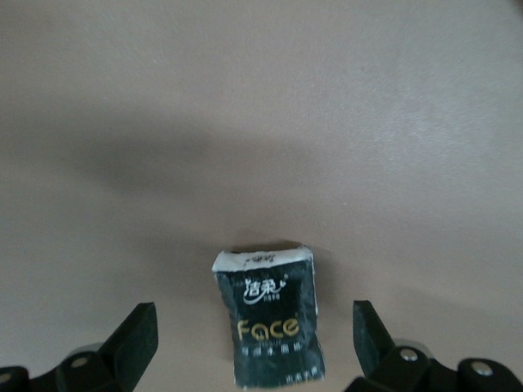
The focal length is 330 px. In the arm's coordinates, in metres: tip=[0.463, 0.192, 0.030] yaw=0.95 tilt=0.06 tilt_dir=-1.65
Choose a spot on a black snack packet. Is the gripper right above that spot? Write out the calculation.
Black snack packet: at (271, 319)
Where the gripper would land: (255, 308)
Error right in the picture ≈ 0.009 m
Error up in the picture ≈ -0.004 m
Picture right, in the arm's axes = (cos(yaw), sin(yaw)) = (cos(0.95), sin(0.95)) = (0.582, 0.813)
Picture up, in the arm's axes = (-sin(yaw), cos(yaw)) = (-0.813, 0.582)
Move = error right × picture right + error up × picture up = 0.009 × (0.582, 0.813) + (-0.004) × (-0.813, 0.582) = (0.008, 0.005) m
New position = tip + move = (0.463, 0.192) + (0.008, 0.005) = (0.471, 0.197) m
Length of the move = √(0.008² + 0.005²) = 0.009 m
Lined up (within 0.02 m)? 0.009 < 0.02, so yes
